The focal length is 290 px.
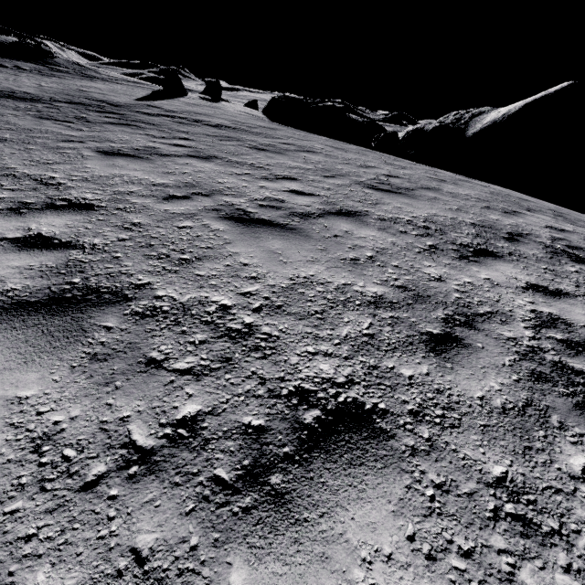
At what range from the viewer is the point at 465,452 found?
1.70 m

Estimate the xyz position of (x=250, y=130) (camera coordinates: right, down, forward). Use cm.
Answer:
(-169, -661, 1191)

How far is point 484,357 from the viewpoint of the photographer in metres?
2.42

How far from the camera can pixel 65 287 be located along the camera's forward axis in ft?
7.89

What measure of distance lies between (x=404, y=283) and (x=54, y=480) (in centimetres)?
317

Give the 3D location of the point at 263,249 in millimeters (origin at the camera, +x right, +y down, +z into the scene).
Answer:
(-343, -517, 3482)

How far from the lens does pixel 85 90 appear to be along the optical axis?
46.3 feet

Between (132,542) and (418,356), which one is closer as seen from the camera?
(132,542)

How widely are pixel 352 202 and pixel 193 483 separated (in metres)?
5.31

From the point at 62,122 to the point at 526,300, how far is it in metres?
11.0

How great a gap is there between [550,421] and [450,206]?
5.72m

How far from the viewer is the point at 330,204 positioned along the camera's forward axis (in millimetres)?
5363

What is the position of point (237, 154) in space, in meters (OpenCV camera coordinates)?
(-1.47, -3.65, 7.76)

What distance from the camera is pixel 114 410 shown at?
1.61 m

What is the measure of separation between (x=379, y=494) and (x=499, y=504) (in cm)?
63

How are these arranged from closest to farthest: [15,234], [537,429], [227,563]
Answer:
[227,563]
[537,429]
[15,234]

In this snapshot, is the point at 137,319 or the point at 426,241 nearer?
the point at 137,319

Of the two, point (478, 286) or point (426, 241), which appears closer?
point (478, 286)

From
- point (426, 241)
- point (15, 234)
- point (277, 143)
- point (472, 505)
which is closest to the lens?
point (472, 505)

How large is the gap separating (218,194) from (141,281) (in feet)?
9.10

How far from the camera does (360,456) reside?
159 cm

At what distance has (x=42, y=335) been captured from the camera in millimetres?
1964

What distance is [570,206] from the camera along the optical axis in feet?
48.9
